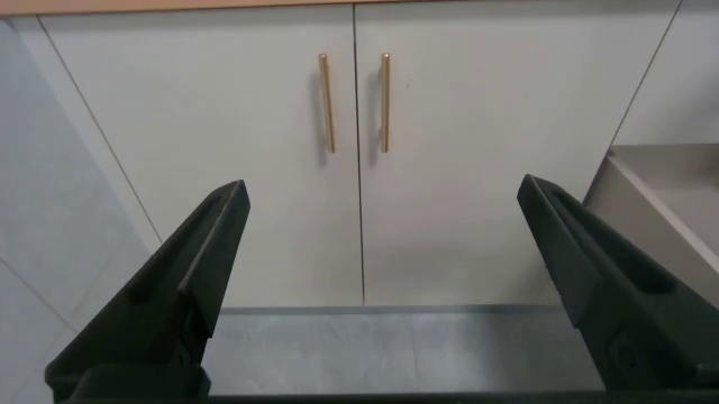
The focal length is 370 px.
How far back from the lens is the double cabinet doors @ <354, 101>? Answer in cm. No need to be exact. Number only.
54
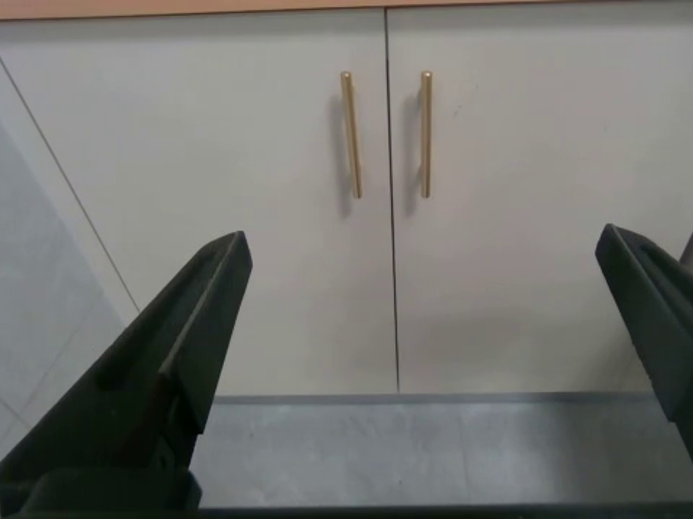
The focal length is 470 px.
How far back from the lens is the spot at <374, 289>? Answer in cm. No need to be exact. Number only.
70
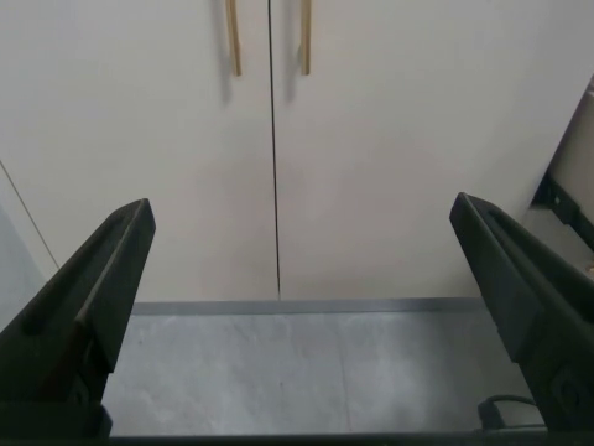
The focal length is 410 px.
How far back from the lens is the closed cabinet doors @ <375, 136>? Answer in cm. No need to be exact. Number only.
57
